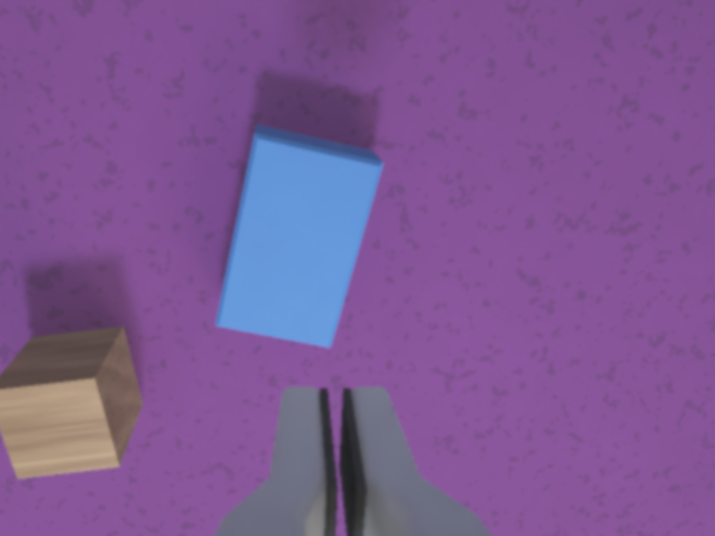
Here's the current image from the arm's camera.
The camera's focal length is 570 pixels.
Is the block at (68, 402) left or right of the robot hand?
left

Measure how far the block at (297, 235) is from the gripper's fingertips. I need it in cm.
7.0

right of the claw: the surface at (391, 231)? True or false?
true

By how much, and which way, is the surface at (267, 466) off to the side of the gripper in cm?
1.8 to the left

